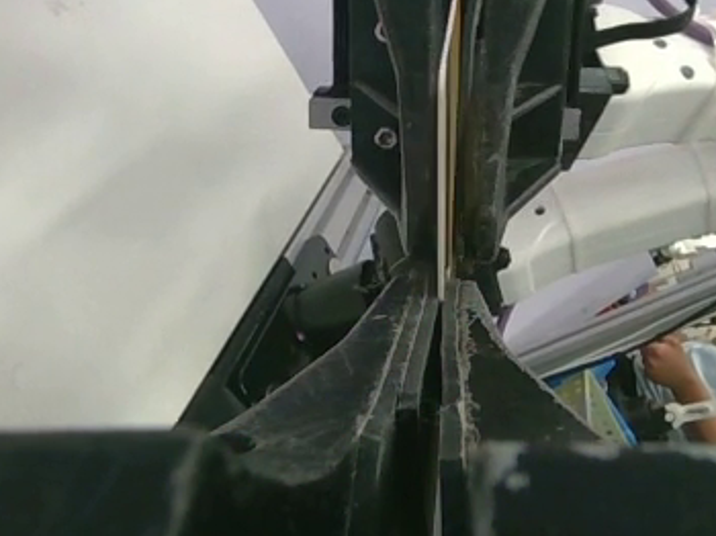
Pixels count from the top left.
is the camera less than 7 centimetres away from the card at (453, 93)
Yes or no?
no

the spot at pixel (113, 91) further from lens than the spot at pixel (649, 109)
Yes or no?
yes

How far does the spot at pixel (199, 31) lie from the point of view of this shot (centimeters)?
Looks like 60.3 centimetres.

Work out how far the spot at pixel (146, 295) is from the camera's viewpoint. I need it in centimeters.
The depth is 43.5 centimetres.

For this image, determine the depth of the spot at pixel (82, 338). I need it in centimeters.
Somewhere near 38.4 centimetres.

